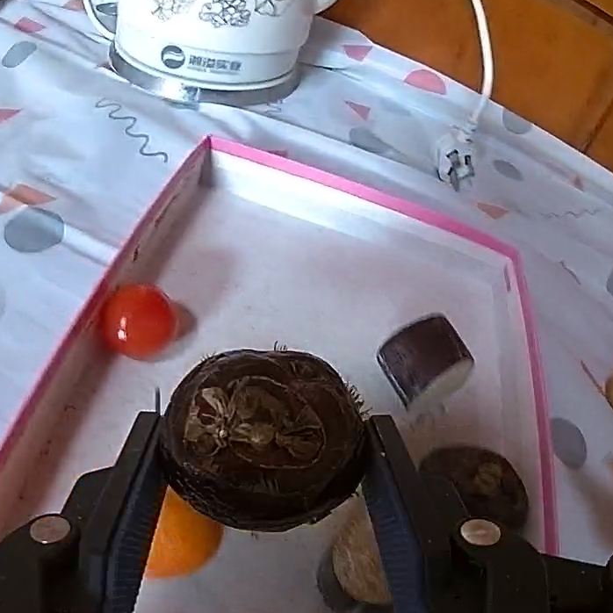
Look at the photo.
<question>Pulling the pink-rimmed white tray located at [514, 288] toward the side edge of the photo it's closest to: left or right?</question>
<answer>right</answer>
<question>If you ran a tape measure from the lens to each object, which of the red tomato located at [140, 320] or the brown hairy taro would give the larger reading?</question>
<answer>the red tomato</answer>
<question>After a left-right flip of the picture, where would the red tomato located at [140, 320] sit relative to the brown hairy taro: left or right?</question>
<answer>right</answer>
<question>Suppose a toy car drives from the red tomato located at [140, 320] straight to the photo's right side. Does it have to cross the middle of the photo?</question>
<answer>yes</answer>
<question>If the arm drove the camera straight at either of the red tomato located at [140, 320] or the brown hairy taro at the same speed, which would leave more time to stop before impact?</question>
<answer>the red tomato</answer>
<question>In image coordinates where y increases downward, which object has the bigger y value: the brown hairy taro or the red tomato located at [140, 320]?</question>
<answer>the brown hairy taro</answer>
